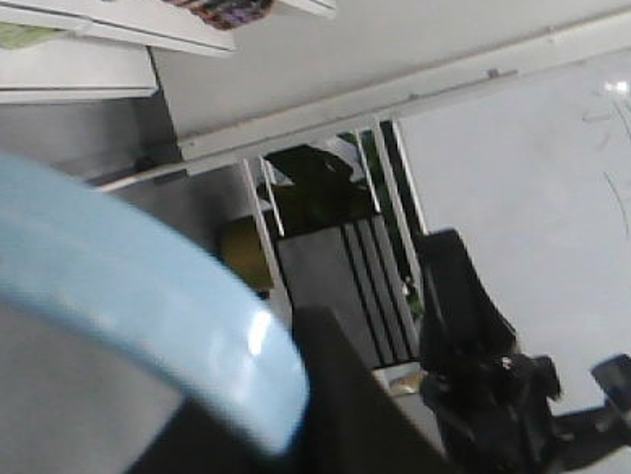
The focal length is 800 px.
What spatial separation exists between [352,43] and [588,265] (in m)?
0.876

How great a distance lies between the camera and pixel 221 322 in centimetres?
8.2

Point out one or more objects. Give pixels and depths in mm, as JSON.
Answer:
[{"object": "basket", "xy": [21, 224], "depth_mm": 70}]

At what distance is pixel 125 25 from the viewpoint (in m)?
1.416

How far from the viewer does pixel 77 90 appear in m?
1.713

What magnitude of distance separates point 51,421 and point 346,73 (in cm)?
123.4

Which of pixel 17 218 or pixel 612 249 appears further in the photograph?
pixel 612 249

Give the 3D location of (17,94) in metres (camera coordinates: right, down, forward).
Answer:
(-0.571, -0.270, 1.494)

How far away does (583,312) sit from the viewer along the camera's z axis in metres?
2.033

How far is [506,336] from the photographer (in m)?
0.454

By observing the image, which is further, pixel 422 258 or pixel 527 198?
pixel 527 198

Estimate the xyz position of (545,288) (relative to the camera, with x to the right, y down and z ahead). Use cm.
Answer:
(56.3, 12.3, 202.8)

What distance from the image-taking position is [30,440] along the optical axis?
1584 mm

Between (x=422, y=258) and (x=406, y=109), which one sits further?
(x=406, y=109)

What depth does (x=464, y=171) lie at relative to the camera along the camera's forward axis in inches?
78.34

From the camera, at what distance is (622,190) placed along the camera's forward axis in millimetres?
1961
